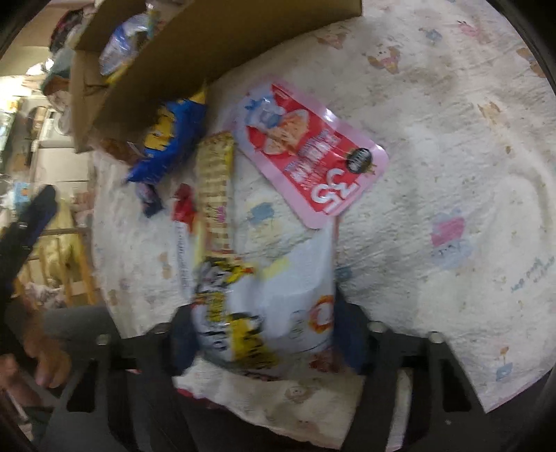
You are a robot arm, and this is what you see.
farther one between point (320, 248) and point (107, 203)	point (107, 203)
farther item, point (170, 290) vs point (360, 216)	point (170, 290)
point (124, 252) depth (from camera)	10 inches
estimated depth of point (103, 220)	12 inches
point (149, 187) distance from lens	7 inches
